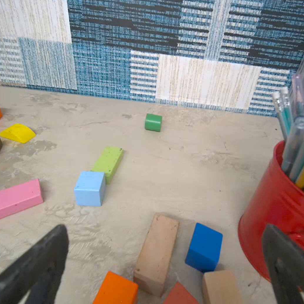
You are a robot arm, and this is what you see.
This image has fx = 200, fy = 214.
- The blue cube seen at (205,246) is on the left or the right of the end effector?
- right
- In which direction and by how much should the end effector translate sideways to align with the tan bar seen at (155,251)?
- 1.2 centimetres left
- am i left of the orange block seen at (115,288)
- no
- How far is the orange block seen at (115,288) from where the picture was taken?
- ~16.6 centimetres
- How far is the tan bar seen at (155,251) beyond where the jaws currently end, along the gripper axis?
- ~5.9 centimetres
